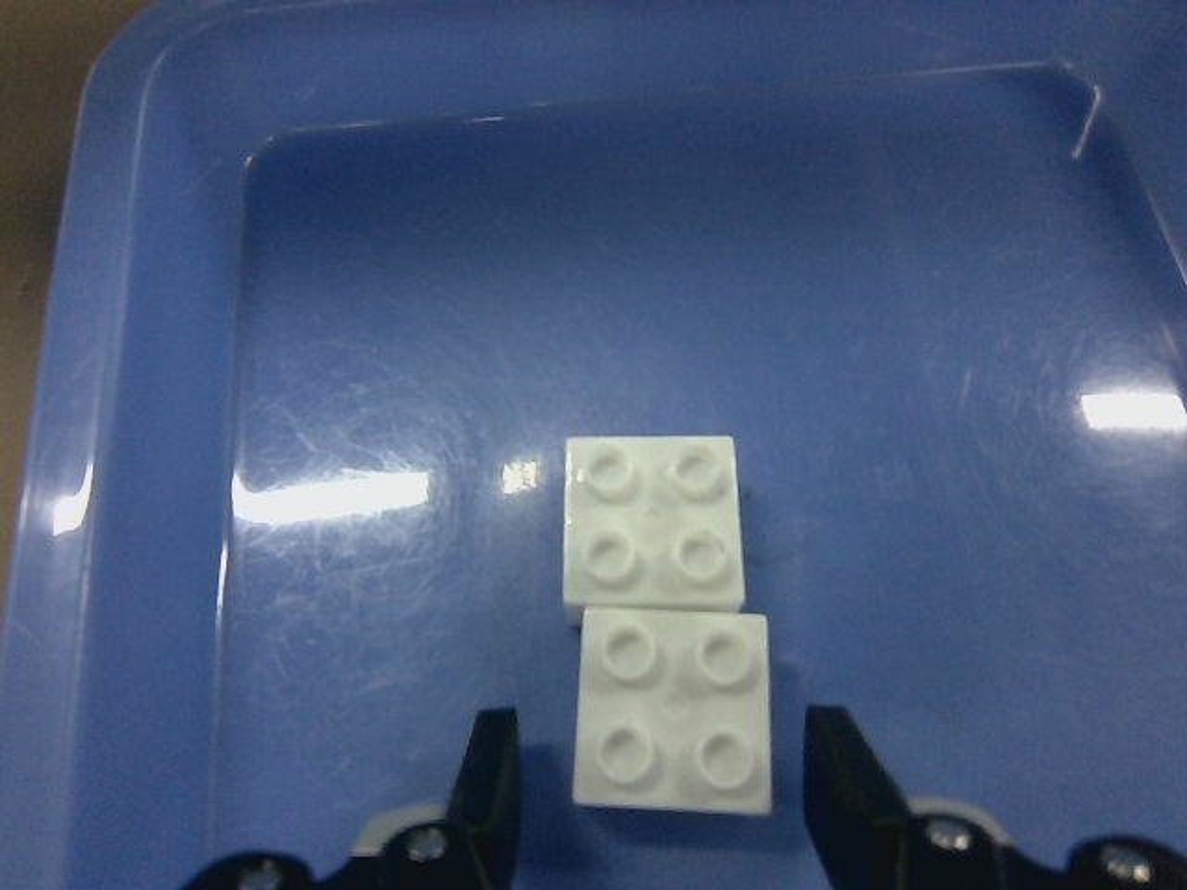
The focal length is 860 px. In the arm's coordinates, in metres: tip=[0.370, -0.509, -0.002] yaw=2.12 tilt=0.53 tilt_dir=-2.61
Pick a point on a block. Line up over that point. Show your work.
Block: pixel (674, 694)
Going straight down, the gripper lands at: (662, 761)
Error right in the image: about 0.001 m
Error up in the image: about 0.009 m
Image right, in the arm's axes = (cos(yaw), sin(yaw)) = (cos(2.12), sin(2.12)) = (-0.522, 0.853)
Image up, in the arm's axes = (-sin(yaw), cos(yaw)) = (-0.853, -0.522)
Move = error right * image right + error up * image up = 0.001 * (-0.522, 0.853) + 0.009 * (-0.853, -0.522) = (-0.008, -0.004) m
Target = tip + move = (0.370, -0.509) + (-0.008, -0.004) = (0.362, -0.513) m
Length of the move = sqrt((-0.008)^2 + (-0.004)^2) = 0.009 m
Lined up before moving (within 0.02 m)? 0.009 < 0.02, so yes
